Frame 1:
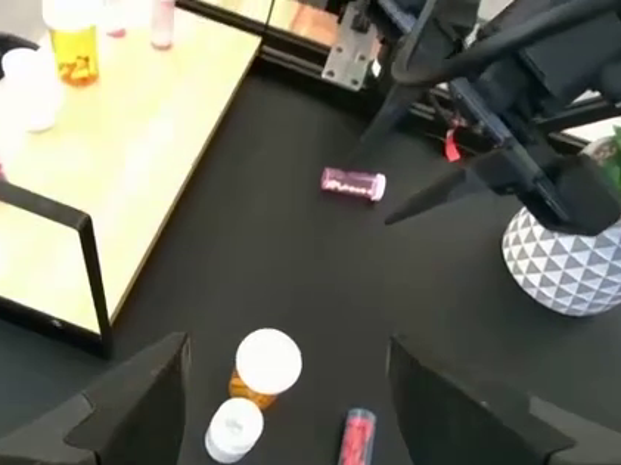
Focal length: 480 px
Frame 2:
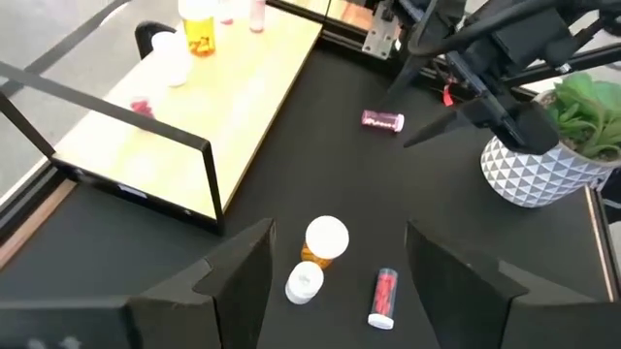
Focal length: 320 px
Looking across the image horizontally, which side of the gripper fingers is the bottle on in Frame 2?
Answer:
left
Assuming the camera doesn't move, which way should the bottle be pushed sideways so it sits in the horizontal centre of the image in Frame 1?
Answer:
right
